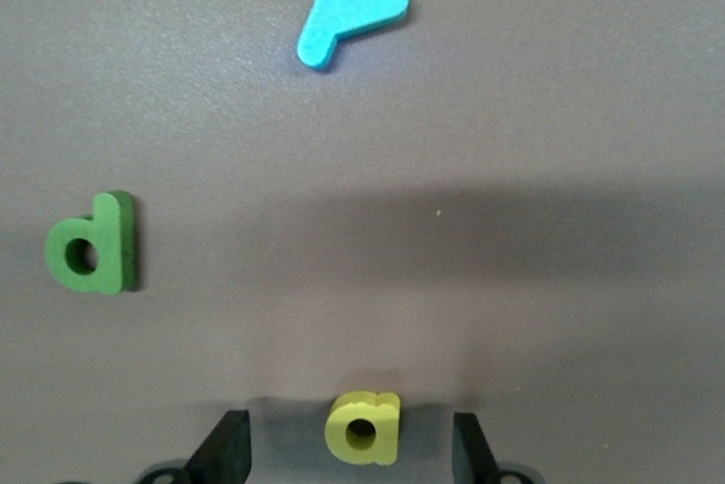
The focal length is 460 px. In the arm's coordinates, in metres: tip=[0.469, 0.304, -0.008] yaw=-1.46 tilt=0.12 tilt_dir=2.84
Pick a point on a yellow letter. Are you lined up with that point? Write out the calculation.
Yellow letter: pixel (363, 428)
Where the gripper would land: (354, 433)
Offset right in the image ≈ 0.003 m
Offset up in the image ≈ 0.003 m
Image right, in the arm's axes = (cos(yaw), sin(yaw)) = (cos(-1.46), sin(-1.46)) = (0.111, -0.994)
Image up, in the arm's axes = (-sin(yaw), cos(yaw)) = (0.994, 0.111)
Move = offset right * image right + offset up * image up = 0.003 * (0.111, -0.994) + 0.003 * (0.994, 0.111) = (0.003, -0.003) m
Target = tip + move = (0.469, 0.304) + (0.003, -0.003) = (0.472, 0.301) m
Length of the move = sqrt(0.003^2 + (-0.003)^2) = 0.004 m
Lined up (within 0.02 m)? 0.004 < 0.02, so yes
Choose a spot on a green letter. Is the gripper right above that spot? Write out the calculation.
Green letter: pixel (91, 242)
Where the gripper would land: (354, 433)
Offset right in the image ≈ -0.078 m
Offset up in the image ≈ 0.072 m
Image right, in the arm's axes = (cos(yaw), sin(yaw)) = (cos(-1.46), sin(-1.46)) = (0.111, -0.994)
Image up, in the arm's axes = (-sin(yaw), cos(yaw)) = (0.994, 0.111)
Move = offset right * image right + offset up * image up = -0.078 * (0.111, -0.994) + 0.072 * (0.994, 0.111) = (0.063, 0.086) m
Target = tip + move = (0.469, 0.304) + (0.063, 0.086) = (0.532, 0.390) m
Length of the move = sqrt(0.063^2 + 0.086^2) = 0.107 m
Lined up (within 0.02 m)? 0.107 >= 0.02, so no
